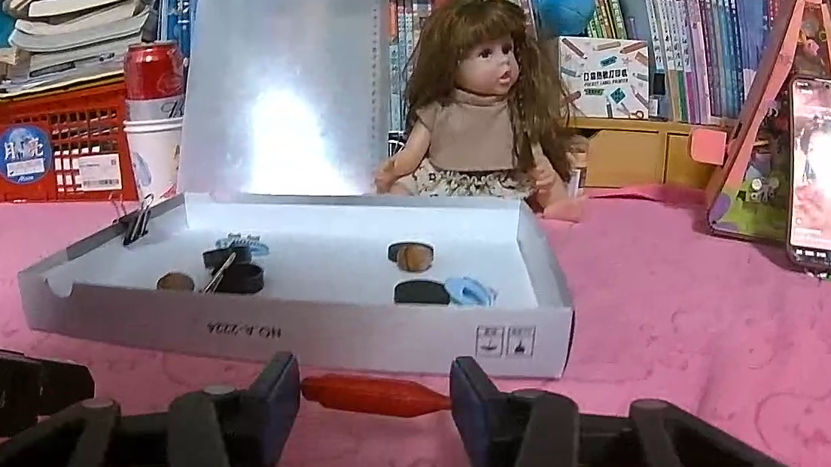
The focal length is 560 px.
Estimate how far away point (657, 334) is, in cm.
28.5
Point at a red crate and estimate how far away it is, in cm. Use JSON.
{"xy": [84, 124], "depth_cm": 61.8}
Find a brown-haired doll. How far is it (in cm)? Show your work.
Pixel: (485, 100)
Edges: (407, 91), (567, 108)
Apparent size = sqrt((567 - 407)^2 + (108 - 91)^2) = 161 px
Real size ≈ 16.9 cm
Depth = focal length * real size / apparent size = 560 * 16.9 / 161 = 58.8 cm
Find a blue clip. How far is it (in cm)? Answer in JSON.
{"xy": [464, 286], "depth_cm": 31.8}
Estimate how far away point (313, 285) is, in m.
0.358
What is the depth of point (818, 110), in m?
0.360
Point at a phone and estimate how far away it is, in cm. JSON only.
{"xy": [829, 137], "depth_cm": 35.3}
